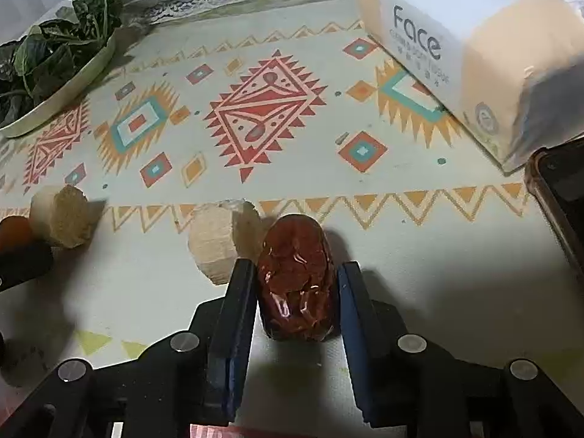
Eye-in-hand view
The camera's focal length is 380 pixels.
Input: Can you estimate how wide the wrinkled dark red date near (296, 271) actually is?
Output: 24 mm
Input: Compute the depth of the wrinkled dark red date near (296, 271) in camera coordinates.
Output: 113 mm
